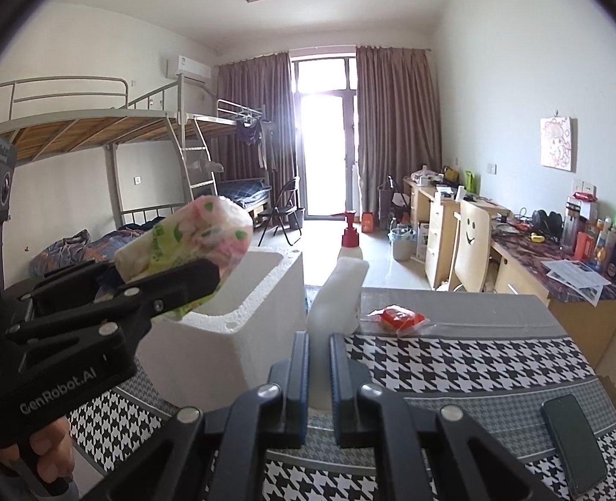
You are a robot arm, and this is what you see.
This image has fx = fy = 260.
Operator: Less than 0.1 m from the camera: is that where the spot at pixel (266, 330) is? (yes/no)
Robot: No
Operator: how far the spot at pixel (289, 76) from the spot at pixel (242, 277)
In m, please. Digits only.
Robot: 3.94
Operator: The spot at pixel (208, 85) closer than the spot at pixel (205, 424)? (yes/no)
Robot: No
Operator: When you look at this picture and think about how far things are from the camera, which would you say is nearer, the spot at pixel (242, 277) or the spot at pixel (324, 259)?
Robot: spot at pixel (242, 277)
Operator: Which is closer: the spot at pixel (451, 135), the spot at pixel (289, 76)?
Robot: spot at pixel (451, 135)
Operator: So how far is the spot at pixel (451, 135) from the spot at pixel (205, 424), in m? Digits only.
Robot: 3.53
